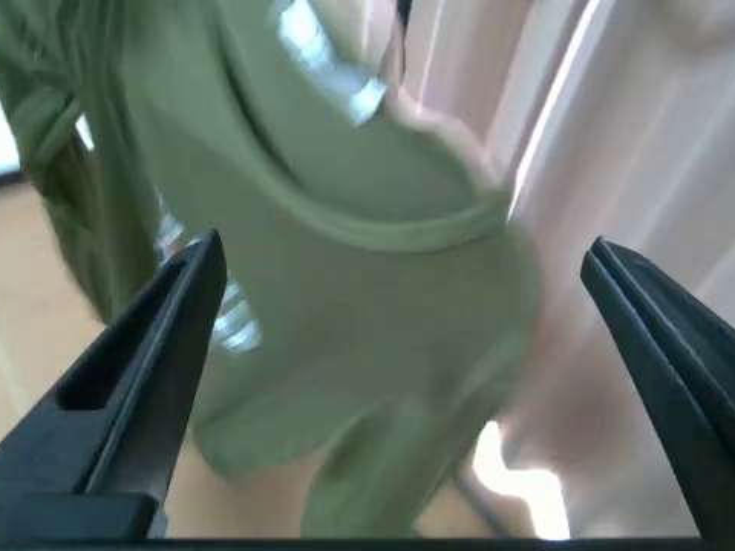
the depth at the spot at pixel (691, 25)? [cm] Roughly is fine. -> 50 centimetres.
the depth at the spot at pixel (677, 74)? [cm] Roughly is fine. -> 53 centimetres.
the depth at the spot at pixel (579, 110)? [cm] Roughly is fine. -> 63 centimetres.
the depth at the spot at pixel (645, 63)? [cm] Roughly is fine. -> 55 centimetres.
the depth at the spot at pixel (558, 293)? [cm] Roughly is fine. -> 79 centimetres.
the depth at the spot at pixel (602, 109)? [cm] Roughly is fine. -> 60 centimetres.
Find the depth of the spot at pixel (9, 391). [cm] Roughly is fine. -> 110 centimetres.
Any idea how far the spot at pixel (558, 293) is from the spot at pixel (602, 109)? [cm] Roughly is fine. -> 30 centimetres.
